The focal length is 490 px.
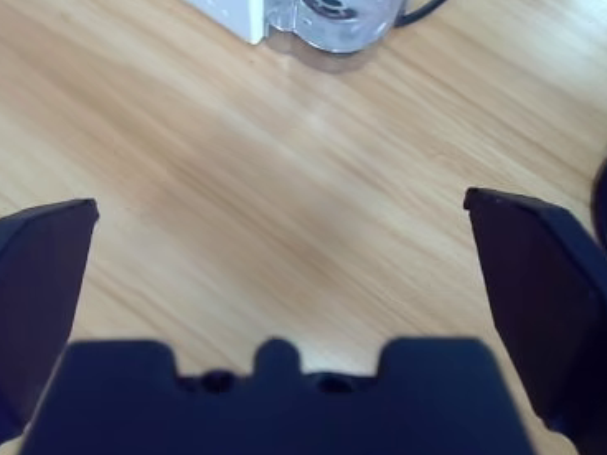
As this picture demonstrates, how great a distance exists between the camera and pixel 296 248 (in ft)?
0.979

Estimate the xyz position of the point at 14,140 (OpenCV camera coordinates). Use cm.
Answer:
(-18.1, -5.4, 30.0)

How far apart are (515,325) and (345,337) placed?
0.192 m

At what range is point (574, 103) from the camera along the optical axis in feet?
1.073

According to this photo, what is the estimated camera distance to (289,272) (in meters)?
0.296

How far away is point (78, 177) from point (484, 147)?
256 mm

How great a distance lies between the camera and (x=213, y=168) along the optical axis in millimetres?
305

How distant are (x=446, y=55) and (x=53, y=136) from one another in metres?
0.259

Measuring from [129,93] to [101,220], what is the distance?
0.276ft

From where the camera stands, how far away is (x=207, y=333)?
28.6 cm

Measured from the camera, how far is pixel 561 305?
0.089 m

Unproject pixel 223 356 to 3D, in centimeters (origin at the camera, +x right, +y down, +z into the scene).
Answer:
(-4.7, 7.6, 28.4)

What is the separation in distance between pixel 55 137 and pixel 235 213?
123mm

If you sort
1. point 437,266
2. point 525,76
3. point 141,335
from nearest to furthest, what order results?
point 141,335 → point 437,266 → point 525,76

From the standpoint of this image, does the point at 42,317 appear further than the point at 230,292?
No

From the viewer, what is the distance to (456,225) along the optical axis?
30.8cm

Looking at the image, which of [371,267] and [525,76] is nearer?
[371,267]

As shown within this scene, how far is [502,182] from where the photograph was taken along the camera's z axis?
12.38 inches

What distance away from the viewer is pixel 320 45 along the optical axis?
29.9 centimetres

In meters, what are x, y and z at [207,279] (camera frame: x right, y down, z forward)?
(-0.058, 0.031, 0.291)

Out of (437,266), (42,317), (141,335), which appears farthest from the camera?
(437,266)

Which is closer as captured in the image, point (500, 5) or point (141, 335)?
point (141, 335)

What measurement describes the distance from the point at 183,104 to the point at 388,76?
0.440 ft
